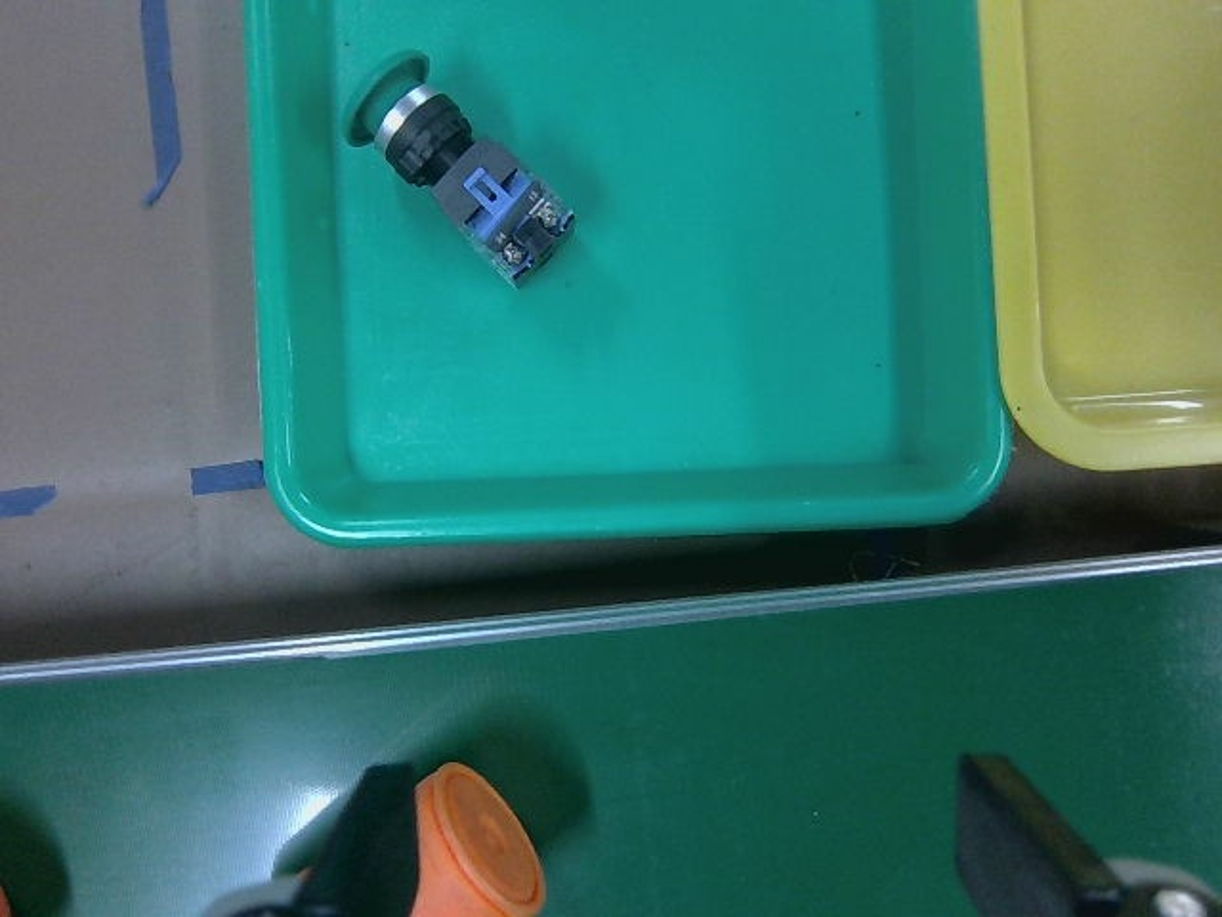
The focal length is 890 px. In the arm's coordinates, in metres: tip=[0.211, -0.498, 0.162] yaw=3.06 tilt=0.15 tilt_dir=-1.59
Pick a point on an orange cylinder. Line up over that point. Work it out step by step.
Orange cylinder: pixel (482, 870)
Going straight down, the gripper lands at: (661, 671)
Offset right in the picture ~ -0.048 m
Offset up in the picture ~ -0.045 m
Picture right, in the arm's axes = (cos(yaw), sin(yaw)) = (cos(3.06), sin(3.06)) = (-0.997, 0.082)
Picture up, in the arm's axes = (-sin(yaw), cos(yaw)) = (-0.082, -0.997)
Move = offset right * picture right + offset up * picture up = -0.048 * (-0.997, 0.082) + (-0.045) * (-0.082, -0.997) = (0.052, 0.041) m
Goal = tip + move = (0.211, -0.498) + (0.052, 0.041) = (0.263, -0.457) m
Length of the move = sqrt(0.052**2 + 0.041**2) = 0.066 m
Lined up before the move (within 0.02 m)? 0.066 >= 0.02, so no
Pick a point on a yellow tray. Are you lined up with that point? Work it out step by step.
Yellow tray: pixel (1100, 86)
Going straight down, the gripper lands at: (661, 671)
Offset right in the picture ~ 0.164 m
Offset up in the picture ~ 0.193 m
Picture right, in the arm's axes = (cos(yaw), sin(yaw)) = (cos(3.06), sin(3.06)) = (-0.997, 0.082)
Picture up, in the arm's axes = (-sin(yaw), cos(yaw)) = (-0.082, -0.997)
Move = offset right * picture right + offset up * picture up = 0.164 * (-0.997, 0.082) + 0.193 * (-0.082, -0.997) = (-0.179, -0.179) m
Goal = tip + move = (0.211, -0.498) + (-0.179, -0.179) = (0.032, -0.677) m
Length of the move = sqrt((-0.179)**2 + (-0.179)**2) = 0.253 m
Lined up (within 0.02 m)? 0.253 >= 0.02, so no
